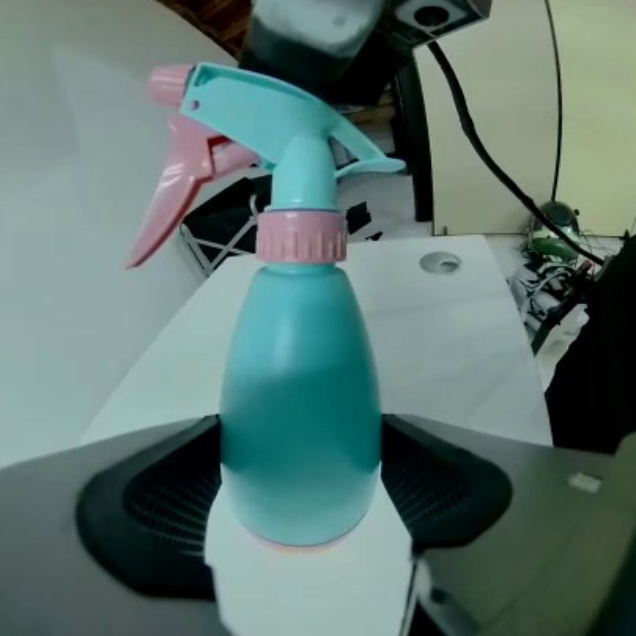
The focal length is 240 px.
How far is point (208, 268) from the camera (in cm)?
130.9
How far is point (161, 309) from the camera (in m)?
1.095
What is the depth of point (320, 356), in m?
0.067
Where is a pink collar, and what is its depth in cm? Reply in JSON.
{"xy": [303, 238], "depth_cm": 6.5}
